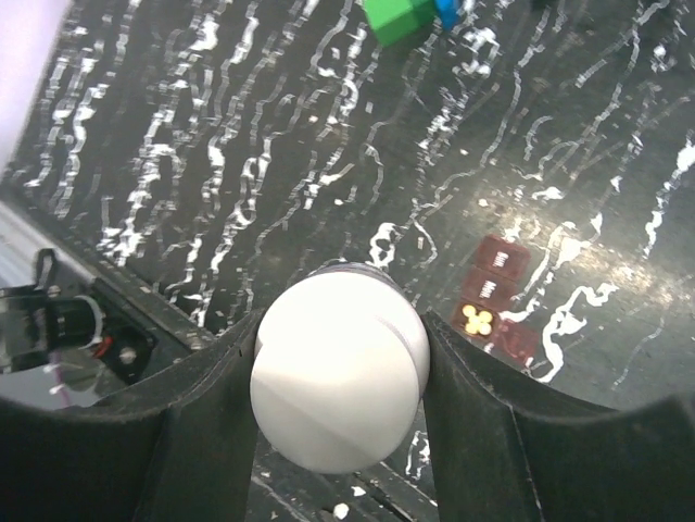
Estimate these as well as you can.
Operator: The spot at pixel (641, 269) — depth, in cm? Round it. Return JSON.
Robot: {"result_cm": 33}
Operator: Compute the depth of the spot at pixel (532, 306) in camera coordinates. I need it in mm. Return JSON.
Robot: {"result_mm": 359}
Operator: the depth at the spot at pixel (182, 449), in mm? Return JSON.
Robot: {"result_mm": 70}
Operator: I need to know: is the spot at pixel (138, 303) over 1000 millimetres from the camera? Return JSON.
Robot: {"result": false}
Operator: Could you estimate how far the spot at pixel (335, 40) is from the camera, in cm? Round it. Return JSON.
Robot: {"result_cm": 43}
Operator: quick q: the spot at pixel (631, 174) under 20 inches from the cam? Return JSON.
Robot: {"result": true}
